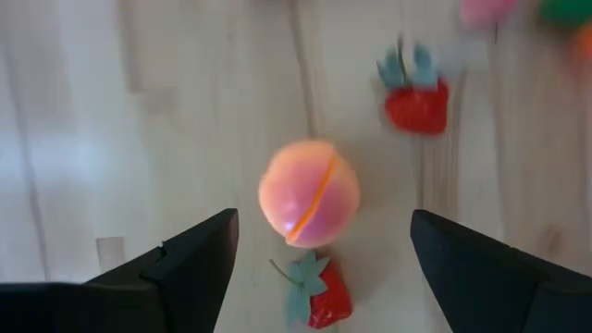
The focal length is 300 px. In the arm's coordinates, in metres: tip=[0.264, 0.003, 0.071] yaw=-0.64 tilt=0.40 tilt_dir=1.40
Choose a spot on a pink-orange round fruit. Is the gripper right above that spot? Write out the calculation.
Pink-orange round fruit: at (309, 188)
Where the gripper would land: (333, 210)
Offset right in the picture ≈ -0.011 m
Offset up in the picture ≈ 0.010 m
Picture right, in the arm's axes = (cos(yaw), sin(yaw)) = (cos(-0.64), sin(-0.64)) = (0.802, -0.597)
Picture up, in the arm's axes = (-sin(yaw), cos(yaw)) = (0.597, 0.802)
Move = offset right × picture right + offset up × picture up = -0.011 × (0.802, -0.597) + 0.010 × (0.597, 0.802) = (-0.003, 0.015) m
New position = tip + move = (0.264, 0.003) + (-0.003, 0.015) = (0.261, 0.018) m
Length of the move = √((-0.003)² + 0.015²) = 0.015 m
Lined up (within 0.02 m)? 0.015 < 0.02, so yes
